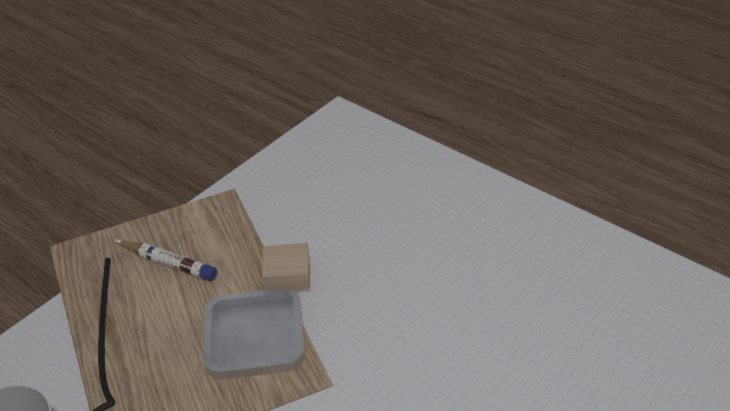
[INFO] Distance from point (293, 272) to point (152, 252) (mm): 176
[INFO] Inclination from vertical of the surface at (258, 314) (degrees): 90
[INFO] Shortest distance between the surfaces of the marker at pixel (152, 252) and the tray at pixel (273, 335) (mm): 34
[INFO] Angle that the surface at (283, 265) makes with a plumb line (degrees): 90
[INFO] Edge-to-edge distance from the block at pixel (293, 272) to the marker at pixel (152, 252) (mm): 54
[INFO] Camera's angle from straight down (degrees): 48
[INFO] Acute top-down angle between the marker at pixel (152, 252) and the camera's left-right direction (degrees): 27
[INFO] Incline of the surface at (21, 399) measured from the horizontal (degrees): 83
